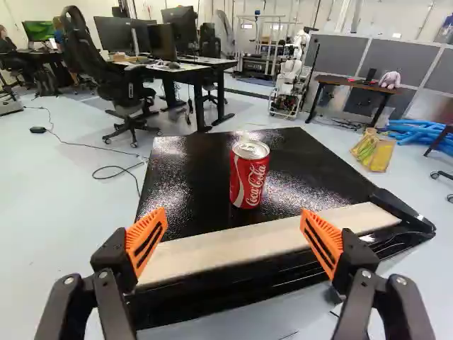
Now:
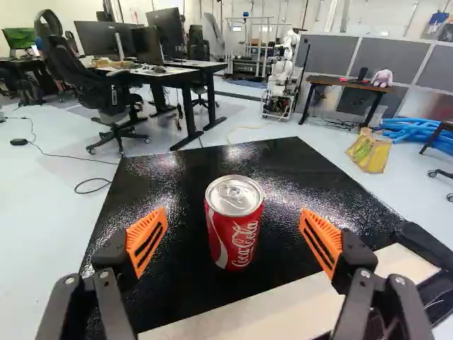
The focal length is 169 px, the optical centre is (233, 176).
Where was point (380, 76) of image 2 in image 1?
[388, 77]
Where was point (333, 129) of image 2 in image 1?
[340, 128]
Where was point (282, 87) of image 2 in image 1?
[290, 86]
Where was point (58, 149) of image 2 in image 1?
[75, 138]
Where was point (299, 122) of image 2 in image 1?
[306, 121]
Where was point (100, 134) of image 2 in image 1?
[115, 125]
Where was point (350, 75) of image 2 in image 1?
[358, 76]
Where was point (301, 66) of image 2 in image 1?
[310, 66]
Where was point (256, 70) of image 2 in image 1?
[265, 68]
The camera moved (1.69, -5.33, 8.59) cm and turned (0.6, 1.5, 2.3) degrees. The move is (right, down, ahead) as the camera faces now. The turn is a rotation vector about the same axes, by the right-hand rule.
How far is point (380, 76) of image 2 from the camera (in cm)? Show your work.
Match in image 1: (388, 77)
Lens distortion: too large to triangulate
Depth ≈ 212.1 cm
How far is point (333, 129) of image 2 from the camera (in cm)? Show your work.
Match in image 1: (340, 128)
Lens distortion: small
With the camera's turn undone = (340, 128) rotated by (-0.6, -1.5, -2.3) degrees = (332, 127)
Disparity in y = 127 - 129 = -2 px, too small to triangulate
Depth ≈ 266.0 cm
